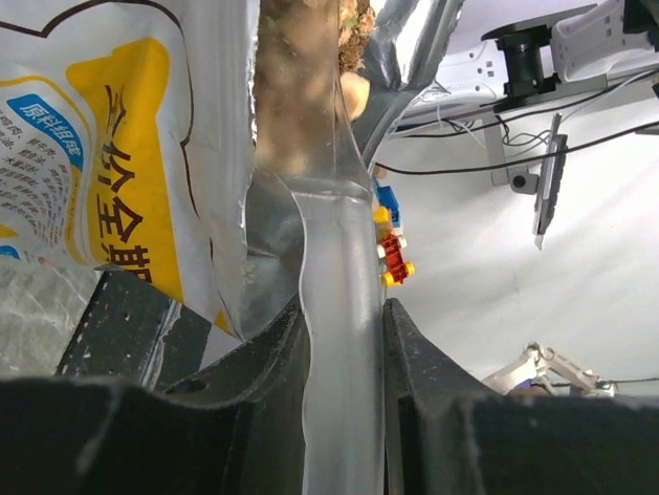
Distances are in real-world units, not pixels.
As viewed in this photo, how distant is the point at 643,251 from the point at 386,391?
4.828 ft

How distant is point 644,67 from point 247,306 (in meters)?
0.69

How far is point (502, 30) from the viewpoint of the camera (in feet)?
1.57

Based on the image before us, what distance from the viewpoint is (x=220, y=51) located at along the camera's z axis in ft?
0.36

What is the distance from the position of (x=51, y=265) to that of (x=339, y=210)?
267 millimetres

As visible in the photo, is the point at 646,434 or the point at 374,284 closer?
the point at 646,434

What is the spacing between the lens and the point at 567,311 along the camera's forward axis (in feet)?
5.09

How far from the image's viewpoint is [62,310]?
0.32 m

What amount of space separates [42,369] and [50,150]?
0.649 ft

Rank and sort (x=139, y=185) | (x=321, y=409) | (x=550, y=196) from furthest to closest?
1. (x=550, y=196)
2. (x=139, y=185)
3. (x=321, y=409)

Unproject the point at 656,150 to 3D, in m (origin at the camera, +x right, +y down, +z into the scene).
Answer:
(0.761, -0.226, 0.981)

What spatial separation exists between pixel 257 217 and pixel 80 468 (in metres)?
0.10

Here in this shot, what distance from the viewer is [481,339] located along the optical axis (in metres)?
1.74

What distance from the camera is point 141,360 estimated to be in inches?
14.41

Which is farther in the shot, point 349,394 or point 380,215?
point 380,215

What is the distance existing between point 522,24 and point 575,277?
114.5 centimetres

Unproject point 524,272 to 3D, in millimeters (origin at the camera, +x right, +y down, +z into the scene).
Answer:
(626, 79, 1398)

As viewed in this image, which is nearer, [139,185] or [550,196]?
[139,185]

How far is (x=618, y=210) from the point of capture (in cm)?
114.5

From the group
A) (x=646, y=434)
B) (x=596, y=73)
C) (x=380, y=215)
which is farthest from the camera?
(x=380, y=215)

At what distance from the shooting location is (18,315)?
0.967 ft

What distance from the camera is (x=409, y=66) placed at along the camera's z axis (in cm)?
19.7

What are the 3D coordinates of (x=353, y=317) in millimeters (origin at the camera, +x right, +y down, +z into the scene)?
(7, 19, 123)
